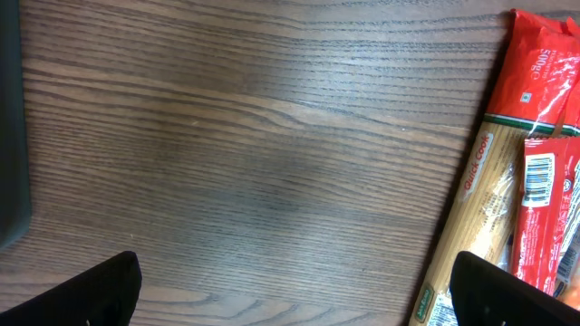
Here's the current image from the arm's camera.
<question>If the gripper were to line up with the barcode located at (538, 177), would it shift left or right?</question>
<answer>right</answer>
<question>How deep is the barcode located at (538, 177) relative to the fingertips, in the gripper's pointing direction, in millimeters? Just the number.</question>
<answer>82</answer>
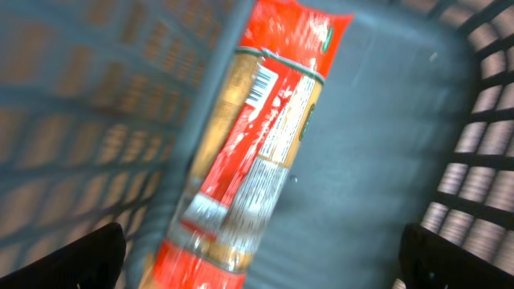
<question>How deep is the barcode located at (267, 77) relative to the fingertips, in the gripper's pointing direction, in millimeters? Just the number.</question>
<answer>146</answer>
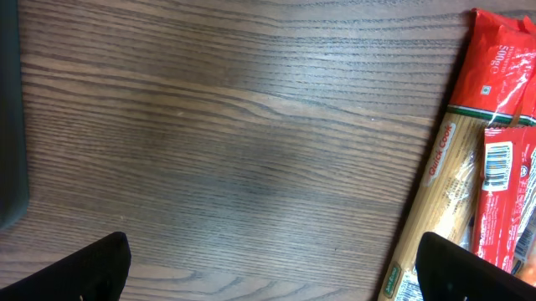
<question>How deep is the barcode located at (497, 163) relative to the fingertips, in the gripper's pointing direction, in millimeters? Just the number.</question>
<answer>83</answer>
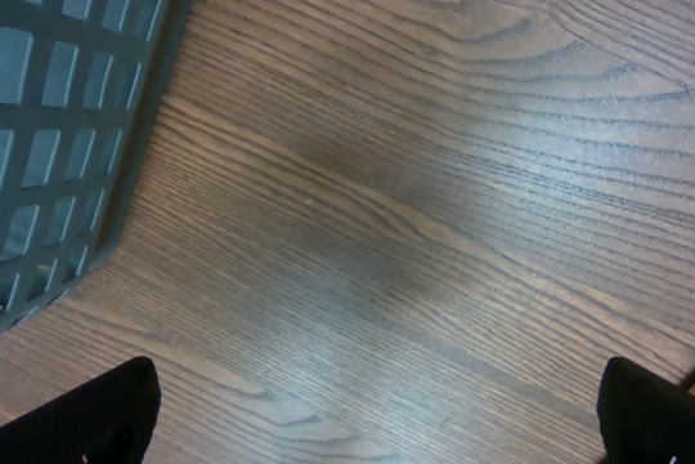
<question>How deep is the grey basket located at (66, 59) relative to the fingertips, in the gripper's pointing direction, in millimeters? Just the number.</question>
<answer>107</answer>
